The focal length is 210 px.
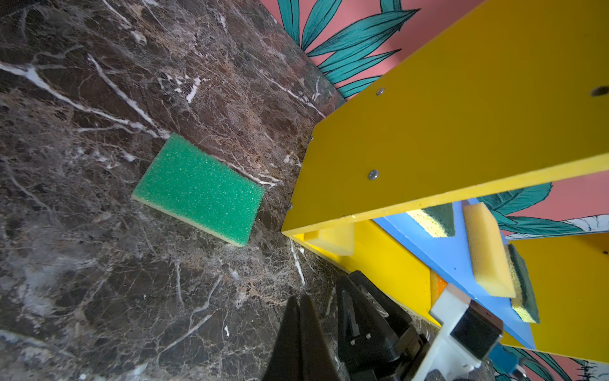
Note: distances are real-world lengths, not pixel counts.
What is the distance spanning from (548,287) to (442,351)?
440mm

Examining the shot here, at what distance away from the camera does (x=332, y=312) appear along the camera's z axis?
31.4 cm

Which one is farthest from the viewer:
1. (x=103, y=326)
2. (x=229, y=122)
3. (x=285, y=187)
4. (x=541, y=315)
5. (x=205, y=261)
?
(x=541, y=315)

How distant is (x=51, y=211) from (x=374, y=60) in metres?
0.526

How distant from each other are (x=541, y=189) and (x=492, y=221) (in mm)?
472

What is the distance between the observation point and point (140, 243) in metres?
0.190

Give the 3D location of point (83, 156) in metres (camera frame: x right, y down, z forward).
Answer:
(-0.190, -0.027, 0.179)

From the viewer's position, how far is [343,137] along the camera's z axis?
0.291 metres

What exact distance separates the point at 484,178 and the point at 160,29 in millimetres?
354

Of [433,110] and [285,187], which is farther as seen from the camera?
[285,187]

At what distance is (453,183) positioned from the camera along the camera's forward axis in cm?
14.8

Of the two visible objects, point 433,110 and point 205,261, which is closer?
point 433,110

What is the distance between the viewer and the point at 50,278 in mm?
152

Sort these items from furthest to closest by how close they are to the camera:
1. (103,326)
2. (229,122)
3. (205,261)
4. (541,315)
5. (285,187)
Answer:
(541,315)
(285,187)
(229,122)
(205,261)
(103,326)

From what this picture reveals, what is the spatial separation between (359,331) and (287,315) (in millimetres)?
209

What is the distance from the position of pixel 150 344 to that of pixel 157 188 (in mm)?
122

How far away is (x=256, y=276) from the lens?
254 millimetres

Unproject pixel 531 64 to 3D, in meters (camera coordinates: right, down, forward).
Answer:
(0.155, -0.080, 0.148)

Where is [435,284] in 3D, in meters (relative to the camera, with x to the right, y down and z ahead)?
(0.296, 0.197, 0.500)

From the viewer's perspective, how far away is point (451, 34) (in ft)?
0.745

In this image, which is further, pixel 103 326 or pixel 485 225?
pixel 485 225

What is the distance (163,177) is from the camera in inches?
7.76

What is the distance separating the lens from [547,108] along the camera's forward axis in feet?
0.423
